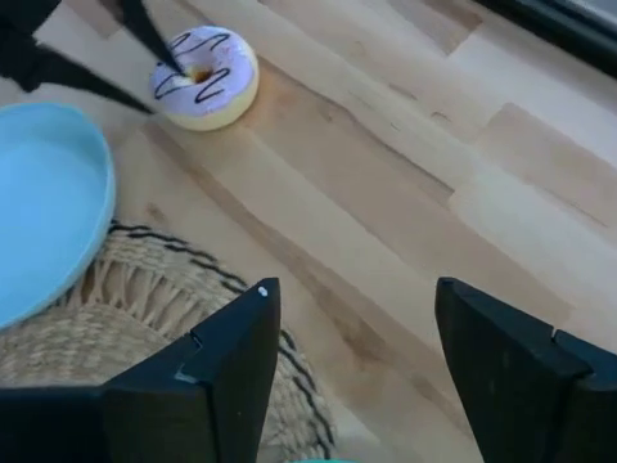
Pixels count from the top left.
depth of the point at [54, 136] (cm) = 33.5
deeper of the point at [283, 245] and the point at [537, 275] = point at [283, 245]
range to the point at [342, 242] (cm) = 27.1
range offset the point at [504, 274] behind the point at [546, 400] (cm) = 18.2
the point at [528, 327] distance from viewpoint (cm) = 7.5
3D dist the point at [283, 245] to the point at [528, 327] (cm) = 21.2
measured distance the point at [537, 275] to the point at [546, 400] (cm) = 20.3
